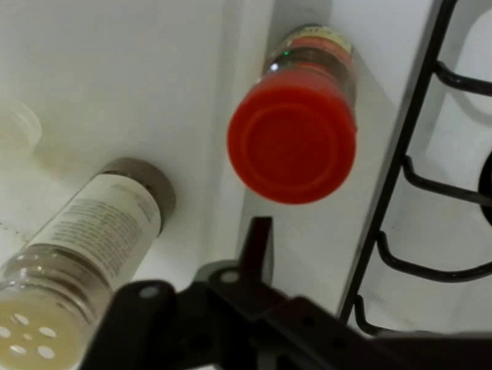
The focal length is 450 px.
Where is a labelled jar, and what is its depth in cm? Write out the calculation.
Location: (96, 235)
Opposite edges: (5, 368), (127, 174)
Apparent span = √((127 - 5)² + (368 - 174)²) = 229 px
Physical span ≈ 9.5 cm
Depth = focal length × physical span / apparent span = 450 × 9.5 / 229 = 18.7 cm
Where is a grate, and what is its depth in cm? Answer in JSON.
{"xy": [447, 274], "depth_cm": 27.9}
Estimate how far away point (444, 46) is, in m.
0.249
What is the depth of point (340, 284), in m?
0.326
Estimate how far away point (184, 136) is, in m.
0.235
